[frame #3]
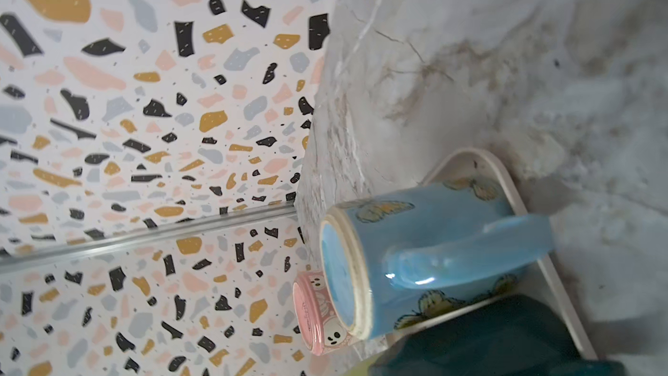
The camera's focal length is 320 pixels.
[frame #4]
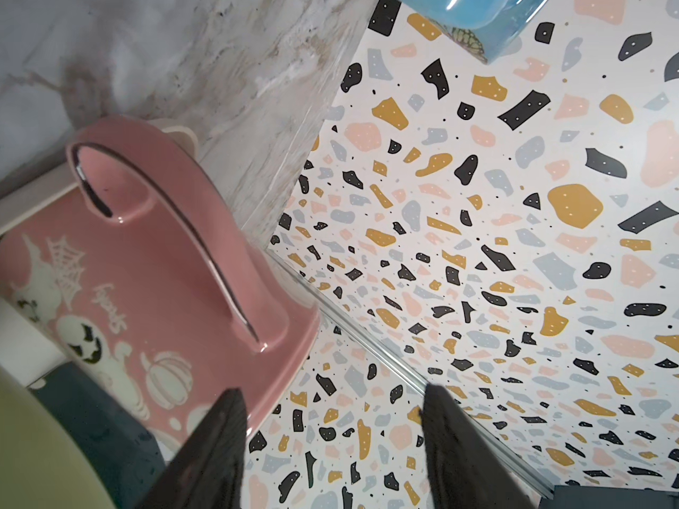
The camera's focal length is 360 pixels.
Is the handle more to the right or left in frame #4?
left
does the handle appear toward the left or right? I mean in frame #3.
right
